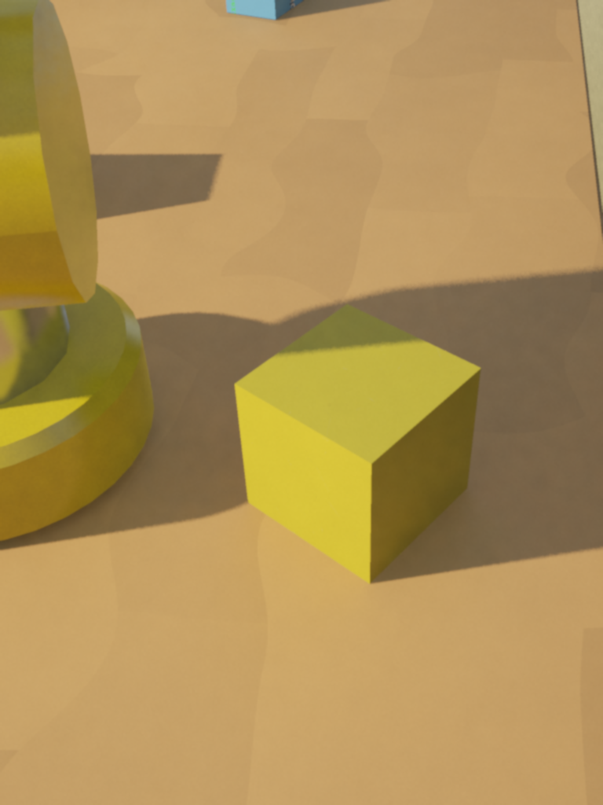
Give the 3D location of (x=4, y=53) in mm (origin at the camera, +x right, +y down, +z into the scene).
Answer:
(-67, -79, 212)

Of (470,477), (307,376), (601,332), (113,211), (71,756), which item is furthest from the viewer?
(113,211)

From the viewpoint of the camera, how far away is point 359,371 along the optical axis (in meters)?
0.252

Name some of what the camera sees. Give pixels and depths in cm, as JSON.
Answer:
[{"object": "block", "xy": [357, 437], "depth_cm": 23.3}]

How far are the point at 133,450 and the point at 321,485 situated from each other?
7.2 cm

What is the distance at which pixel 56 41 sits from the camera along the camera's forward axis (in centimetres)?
24.5

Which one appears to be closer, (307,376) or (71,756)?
(71,756)

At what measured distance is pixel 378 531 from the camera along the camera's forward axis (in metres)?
0.246

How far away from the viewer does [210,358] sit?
0.334 metres

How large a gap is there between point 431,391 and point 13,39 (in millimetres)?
132

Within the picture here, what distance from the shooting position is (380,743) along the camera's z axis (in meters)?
0.222

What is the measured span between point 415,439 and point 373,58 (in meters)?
0.359

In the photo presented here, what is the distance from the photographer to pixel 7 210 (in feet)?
0.705

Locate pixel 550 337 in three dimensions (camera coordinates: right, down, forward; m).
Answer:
(0.089, -0.023, 0.335)

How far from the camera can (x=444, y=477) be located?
26.4cm

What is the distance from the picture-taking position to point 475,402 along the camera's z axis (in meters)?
0.258

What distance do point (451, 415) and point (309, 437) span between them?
40 mm

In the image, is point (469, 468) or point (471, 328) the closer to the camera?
point (469, 468)
